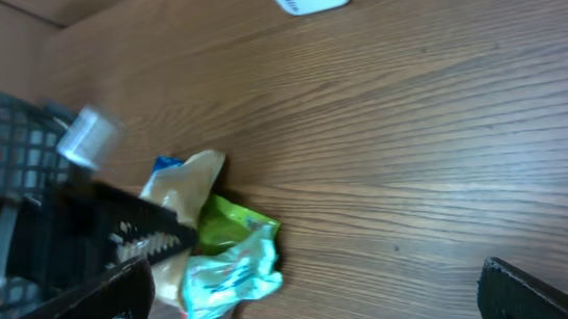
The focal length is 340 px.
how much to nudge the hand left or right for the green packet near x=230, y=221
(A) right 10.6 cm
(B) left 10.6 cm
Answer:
B
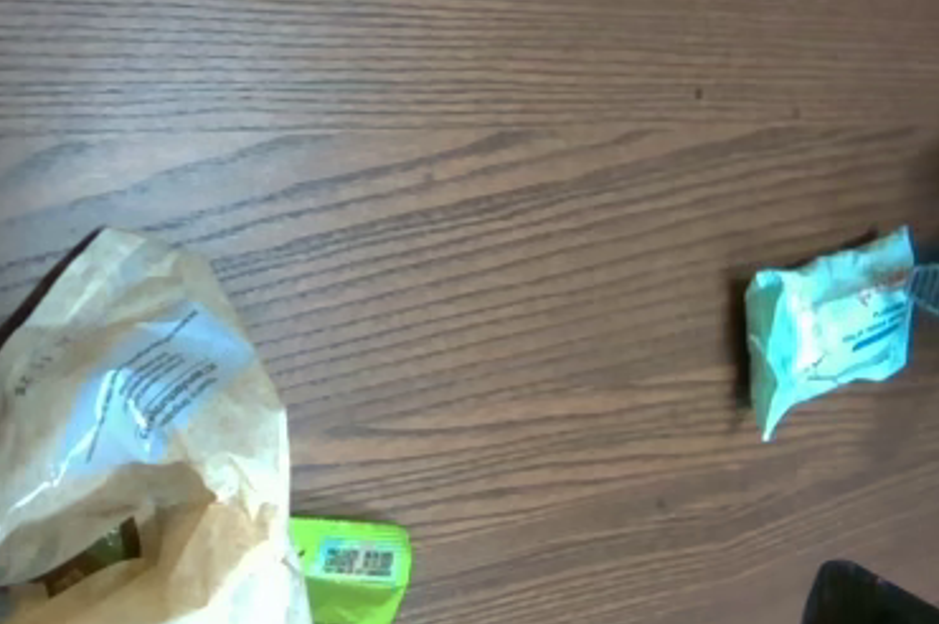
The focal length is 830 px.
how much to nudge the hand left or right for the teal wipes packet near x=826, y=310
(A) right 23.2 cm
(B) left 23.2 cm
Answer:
A
